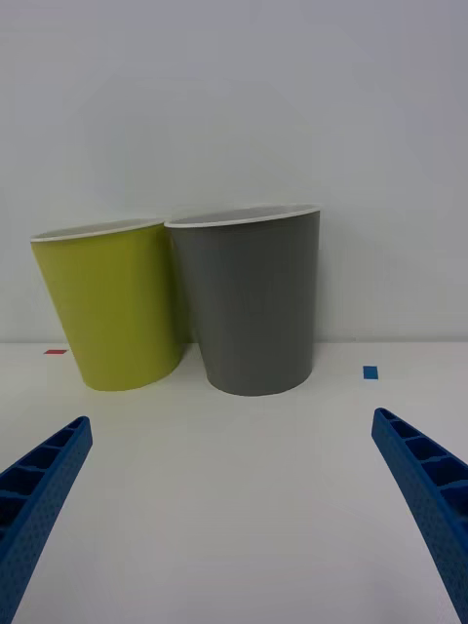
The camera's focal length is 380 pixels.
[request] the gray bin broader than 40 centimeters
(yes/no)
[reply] no
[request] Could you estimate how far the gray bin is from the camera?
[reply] 44.6 centimeters
